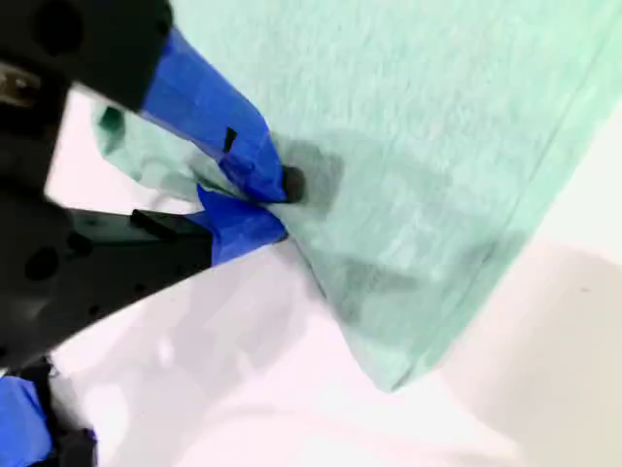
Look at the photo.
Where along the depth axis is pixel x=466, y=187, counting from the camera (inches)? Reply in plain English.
Pixel x=466, y=187 appears at a camera distance of 4.2 inches.
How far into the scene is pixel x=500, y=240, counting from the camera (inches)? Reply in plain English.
The scene depth at pixel x=500, y=240 is 4.1 inches.
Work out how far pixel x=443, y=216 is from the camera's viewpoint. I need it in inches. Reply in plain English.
The z-distance from the camera to pixel x=443, y=216 is 4.2 inches.
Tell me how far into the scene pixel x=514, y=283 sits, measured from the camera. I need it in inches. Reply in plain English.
Pixel x=514, y=283 is at a depth of 4.3 inches.
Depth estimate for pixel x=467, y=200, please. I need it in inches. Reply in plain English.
The distance between the lens and pixel x=467, y=200 is 4.2 inches.
